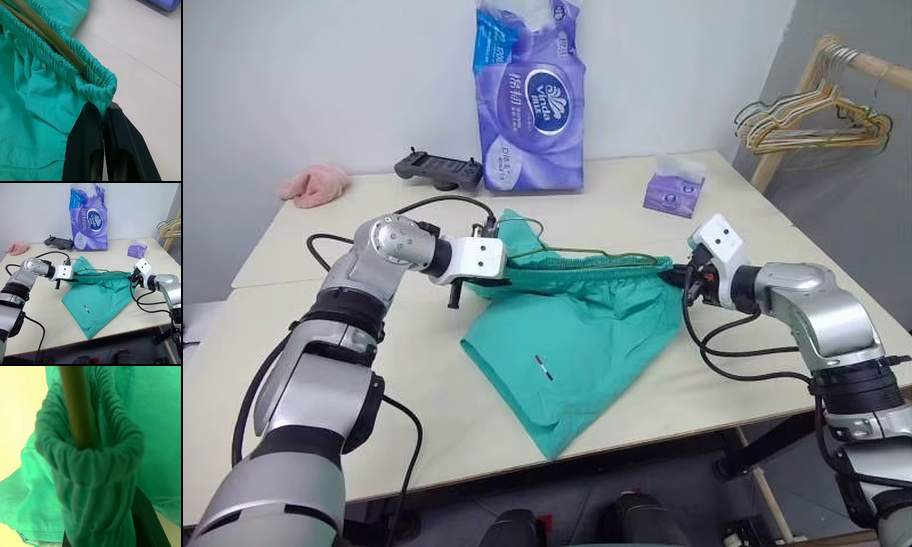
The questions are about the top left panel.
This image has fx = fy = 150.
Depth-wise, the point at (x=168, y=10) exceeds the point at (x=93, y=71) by 31.4 centimeters.
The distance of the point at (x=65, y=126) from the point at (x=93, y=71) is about 4.7 centimeters.
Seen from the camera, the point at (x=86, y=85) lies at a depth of 8.1 centimeters.
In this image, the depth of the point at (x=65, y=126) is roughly 10.8 centimeters.
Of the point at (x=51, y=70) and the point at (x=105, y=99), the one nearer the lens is the point at (x=105, y=99).
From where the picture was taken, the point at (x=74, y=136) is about 6.5 centimeters away.
